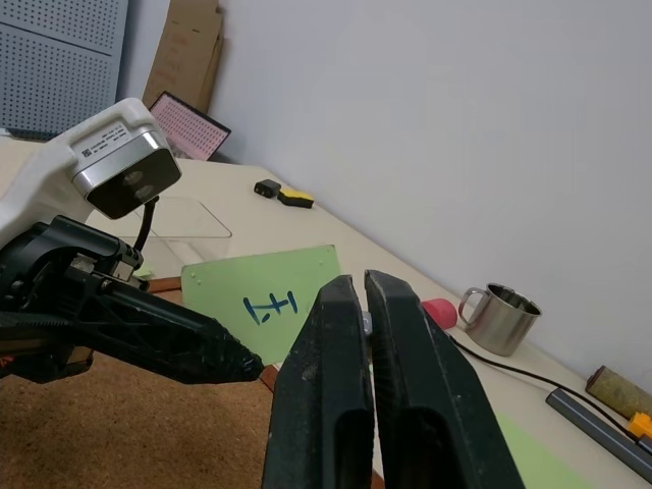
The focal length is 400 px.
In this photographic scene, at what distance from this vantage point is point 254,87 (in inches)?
37.28

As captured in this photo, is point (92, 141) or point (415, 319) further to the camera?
point (92, 141)

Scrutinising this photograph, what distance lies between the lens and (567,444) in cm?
40.0

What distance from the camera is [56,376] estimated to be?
0.171 meters

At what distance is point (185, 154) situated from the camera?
954 mm

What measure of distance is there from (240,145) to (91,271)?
2.826ft

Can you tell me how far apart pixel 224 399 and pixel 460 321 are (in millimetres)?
391

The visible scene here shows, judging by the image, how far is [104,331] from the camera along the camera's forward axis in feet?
0.507

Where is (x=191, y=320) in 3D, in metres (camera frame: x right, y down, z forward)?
(-0.052, 0.030, 0.159)

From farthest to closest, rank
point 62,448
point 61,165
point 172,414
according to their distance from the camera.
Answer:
point 172,414
point 62,448
point 61,165

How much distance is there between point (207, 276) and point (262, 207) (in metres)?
0.534

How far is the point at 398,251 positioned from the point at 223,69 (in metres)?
0.674

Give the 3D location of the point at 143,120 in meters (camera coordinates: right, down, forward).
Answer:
(-0.077, -0.054, 0.171)

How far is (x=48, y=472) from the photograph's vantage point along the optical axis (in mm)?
195

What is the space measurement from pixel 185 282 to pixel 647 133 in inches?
23.49

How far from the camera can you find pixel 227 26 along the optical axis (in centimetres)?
100.5

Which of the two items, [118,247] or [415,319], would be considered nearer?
[415,319]

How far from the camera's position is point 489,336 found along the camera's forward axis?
0.517 metres

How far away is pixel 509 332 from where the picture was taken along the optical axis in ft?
1.663

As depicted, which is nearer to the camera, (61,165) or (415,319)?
(415,319)

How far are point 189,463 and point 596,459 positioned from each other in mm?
400

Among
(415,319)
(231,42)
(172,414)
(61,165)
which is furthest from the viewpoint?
(231,42)

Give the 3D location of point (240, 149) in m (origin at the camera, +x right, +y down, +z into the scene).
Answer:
(-0.196, -0.237, 0.977)
